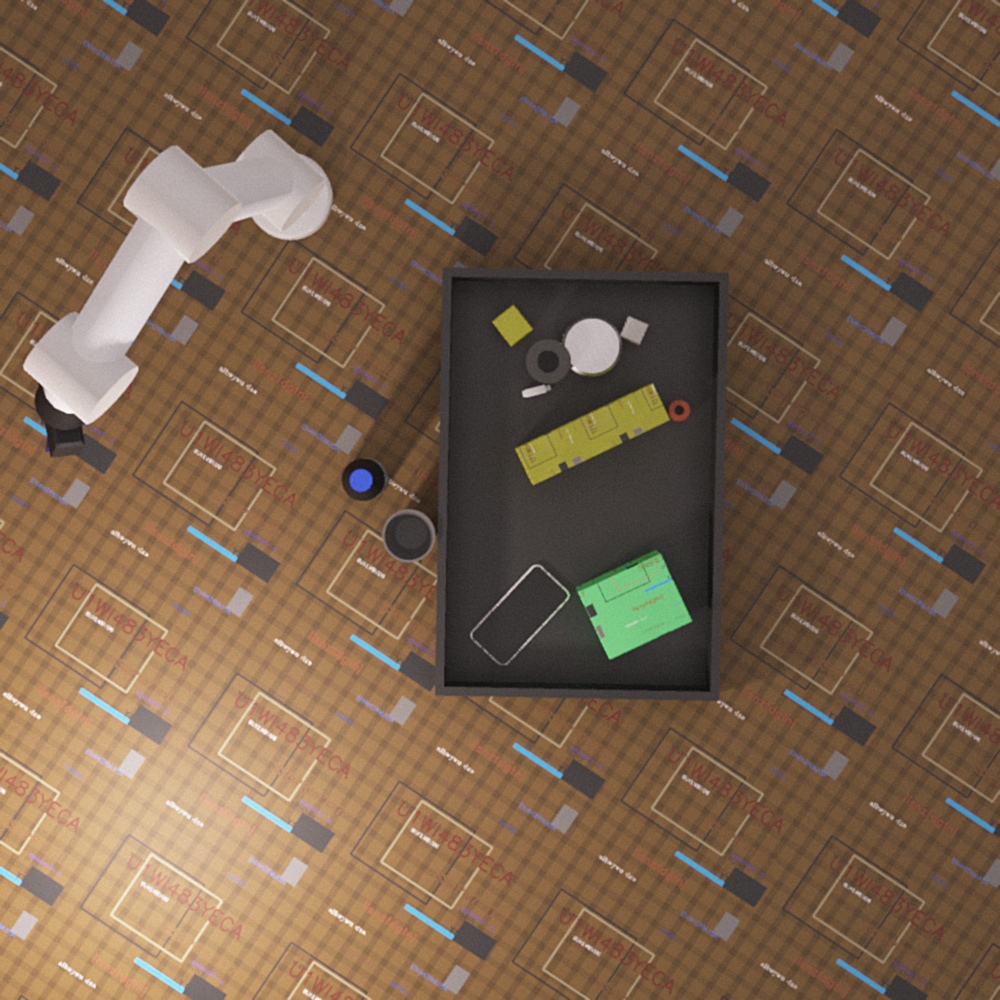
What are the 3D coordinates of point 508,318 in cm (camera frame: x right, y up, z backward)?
(1.2, 25.7, -289.2)

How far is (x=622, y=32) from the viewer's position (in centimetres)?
291.2

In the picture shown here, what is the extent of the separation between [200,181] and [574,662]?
0.97m

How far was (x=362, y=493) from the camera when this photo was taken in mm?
2808

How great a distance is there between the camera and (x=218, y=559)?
2933 mm

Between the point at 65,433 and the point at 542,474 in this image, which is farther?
the point at 542,474

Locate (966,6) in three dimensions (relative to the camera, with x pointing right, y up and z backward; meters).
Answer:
(0.666, 0.705, -2.912)

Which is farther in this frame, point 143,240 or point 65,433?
point 65,433

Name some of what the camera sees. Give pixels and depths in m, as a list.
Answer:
- block (633,330): 2.891 m

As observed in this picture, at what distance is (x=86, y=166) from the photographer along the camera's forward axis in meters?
2.92

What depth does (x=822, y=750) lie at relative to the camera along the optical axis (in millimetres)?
2942

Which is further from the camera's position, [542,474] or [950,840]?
[950,840]

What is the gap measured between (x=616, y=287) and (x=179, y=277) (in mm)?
626

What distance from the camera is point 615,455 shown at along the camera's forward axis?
292.6cm

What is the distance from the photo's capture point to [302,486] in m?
2.93

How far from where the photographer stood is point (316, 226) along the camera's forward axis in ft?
9.47

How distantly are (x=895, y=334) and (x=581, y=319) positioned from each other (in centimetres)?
45.4

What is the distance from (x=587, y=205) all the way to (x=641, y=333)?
20.2 centimetres
